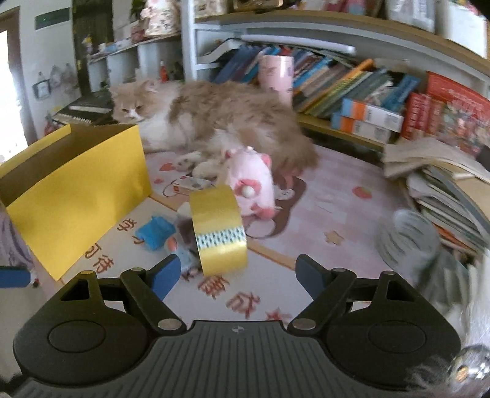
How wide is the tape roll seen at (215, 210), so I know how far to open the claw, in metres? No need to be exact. 0.04 m
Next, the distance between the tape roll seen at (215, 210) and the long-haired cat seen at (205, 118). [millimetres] 302 mm
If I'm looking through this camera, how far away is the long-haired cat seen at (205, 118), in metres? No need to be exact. 0.44 m
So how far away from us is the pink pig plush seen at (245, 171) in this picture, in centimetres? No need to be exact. 24 cm
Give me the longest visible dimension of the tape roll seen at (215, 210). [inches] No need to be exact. 3 in
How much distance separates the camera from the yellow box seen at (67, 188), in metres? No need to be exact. 0.21 m
